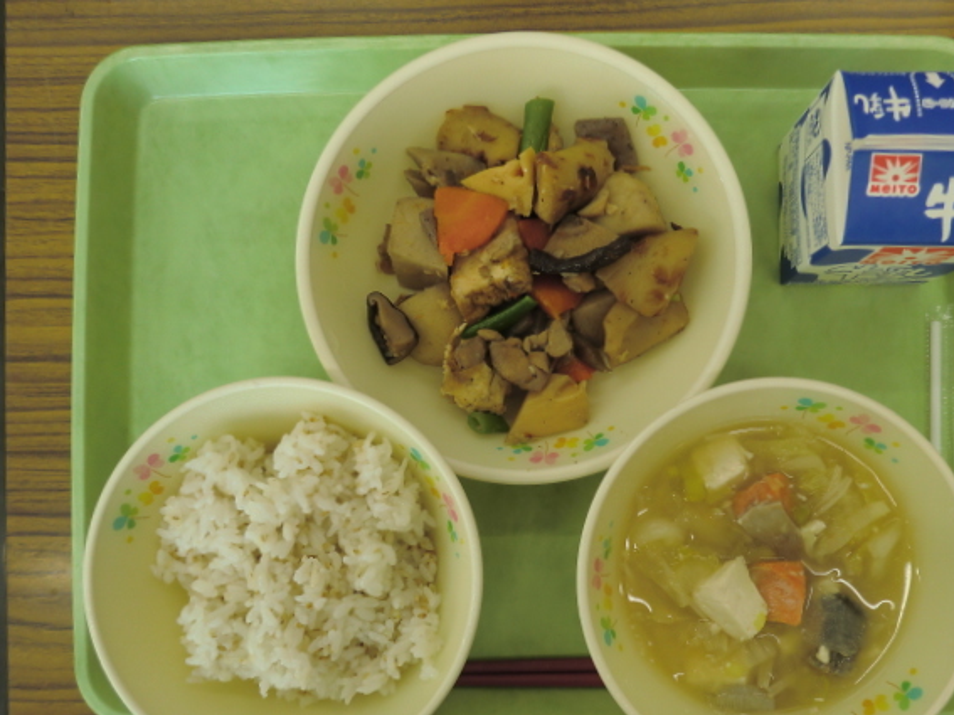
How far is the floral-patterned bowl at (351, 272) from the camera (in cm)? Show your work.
Opposite edges: (295, 257), (751, 257)
Physical size: about 17.5 cm
Size in the image = 751 - 295 = 456 px
Focal length: about 810 px
Distance from the camera = focal length * physical size / size in the image = 810 * 17.5 / 456 = 31.1 cm
